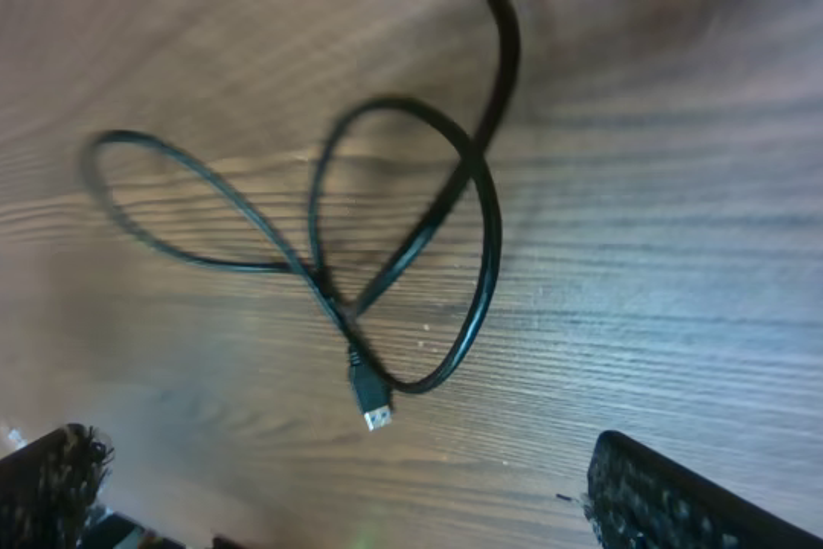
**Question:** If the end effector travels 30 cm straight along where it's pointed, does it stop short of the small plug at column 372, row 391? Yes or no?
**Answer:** No.

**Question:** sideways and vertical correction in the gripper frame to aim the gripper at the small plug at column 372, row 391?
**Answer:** Right by 0.9 cm and down by 8.5 cm.

